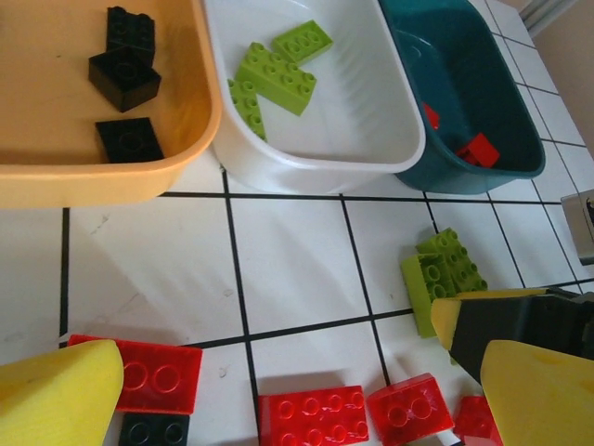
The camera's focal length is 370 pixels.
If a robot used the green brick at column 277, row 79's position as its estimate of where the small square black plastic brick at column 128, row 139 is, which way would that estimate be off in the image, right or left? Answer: Right
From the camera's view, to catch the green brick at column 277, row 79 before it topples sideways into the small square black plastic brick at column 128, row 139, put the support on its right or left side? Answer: Left
